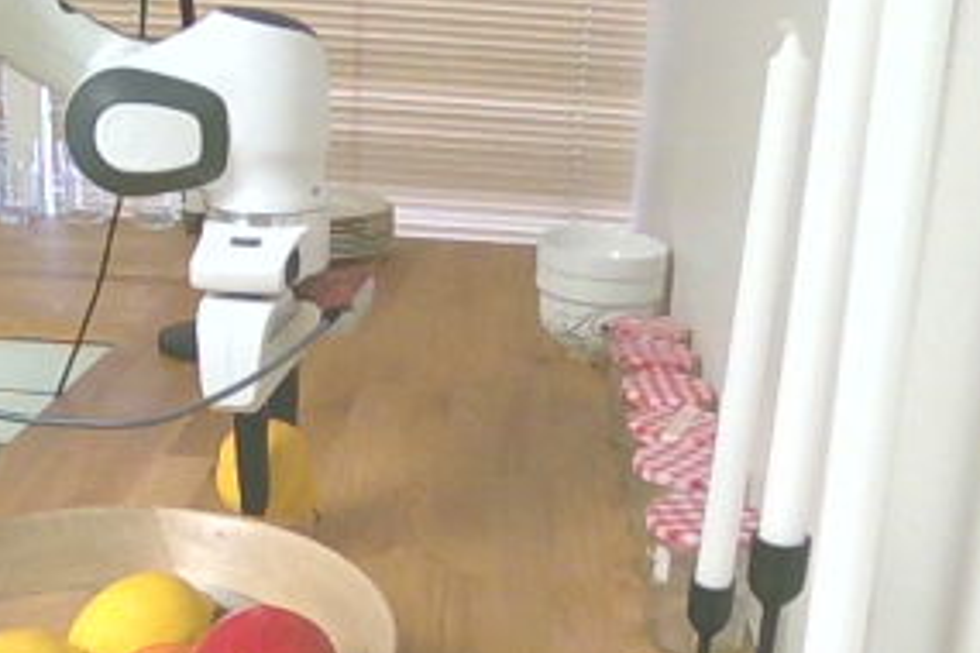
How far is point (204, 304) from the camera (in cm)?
88.5
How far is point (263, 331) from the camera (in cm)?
87.9
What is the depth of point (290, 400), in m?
1.024
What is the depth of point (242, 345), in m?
0.879
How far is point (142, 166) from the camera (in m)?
0.881
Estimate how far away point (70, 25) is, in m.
0.971
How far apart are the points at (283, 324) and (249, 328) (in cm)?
7.4
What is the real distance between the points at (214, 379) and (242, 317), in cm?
4.5
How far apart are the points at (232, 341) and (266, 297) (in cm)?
3.7
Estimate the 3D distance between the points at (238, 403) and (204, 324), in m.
0.057
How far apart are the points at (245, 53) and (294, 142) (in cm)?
6.5
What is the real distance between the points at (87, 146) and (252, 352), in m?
0.172
